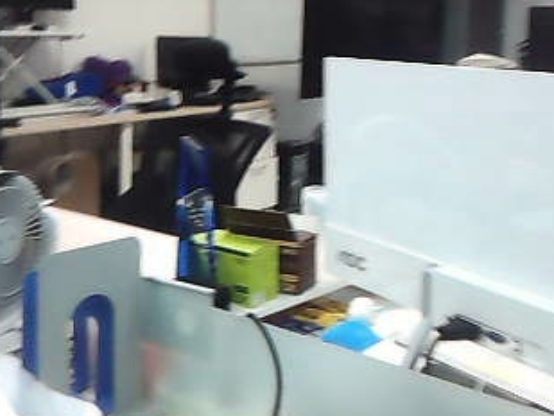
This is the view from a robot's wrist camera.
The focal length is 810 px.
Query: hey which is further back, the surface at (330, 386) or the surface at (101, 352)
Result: surface at (101, 352)
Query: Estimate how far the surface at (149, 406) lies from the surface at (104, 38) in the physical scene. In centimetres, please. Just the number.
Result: 366.8
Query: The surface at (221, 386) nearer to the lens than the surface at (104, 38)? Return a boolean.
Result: true
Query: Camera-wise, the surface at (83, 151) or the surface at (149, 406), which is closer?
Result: surface at (149, 406)
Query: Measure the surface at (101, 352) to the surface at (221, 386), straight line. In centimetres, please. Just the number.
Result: 17.0
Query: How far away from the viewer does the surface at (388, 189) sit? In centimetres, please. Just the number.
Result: 106.8
